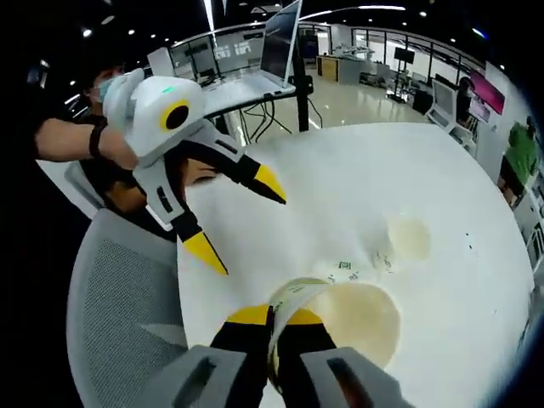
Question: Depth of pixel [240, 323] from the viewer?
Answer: 7.9 cm.

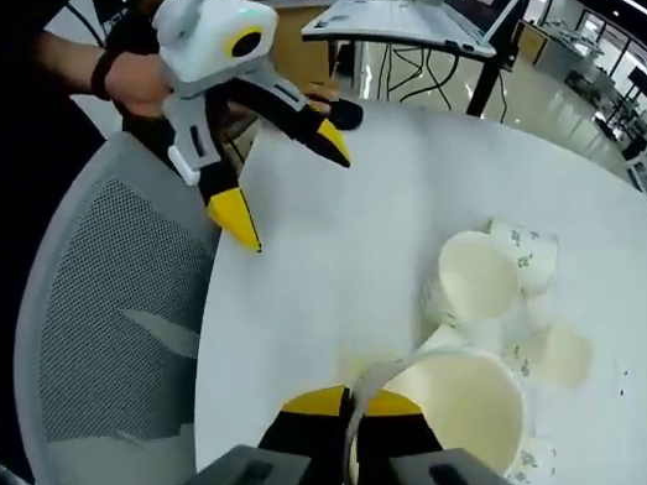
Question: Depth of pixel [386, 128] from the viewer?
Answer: 36.1 cm.

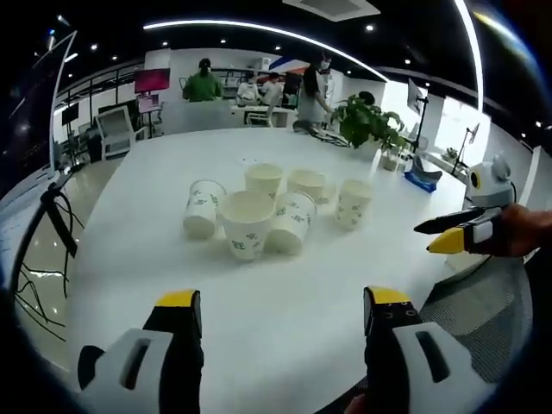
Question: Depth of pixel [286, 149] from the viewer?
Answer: 74.0 cm.

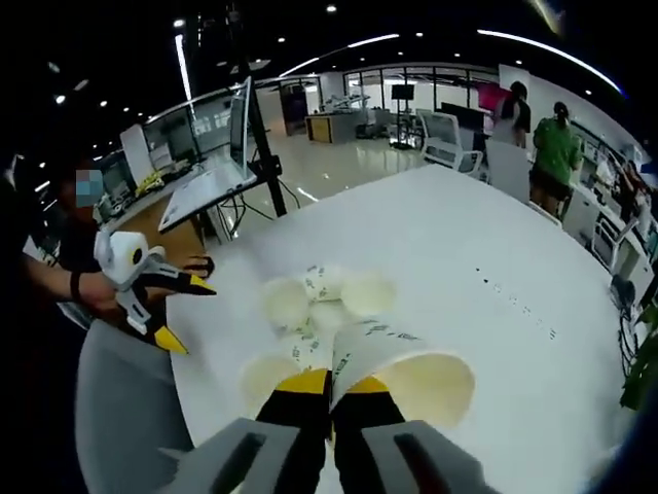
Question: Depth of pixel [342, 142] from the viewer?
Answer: 408.6 cm.

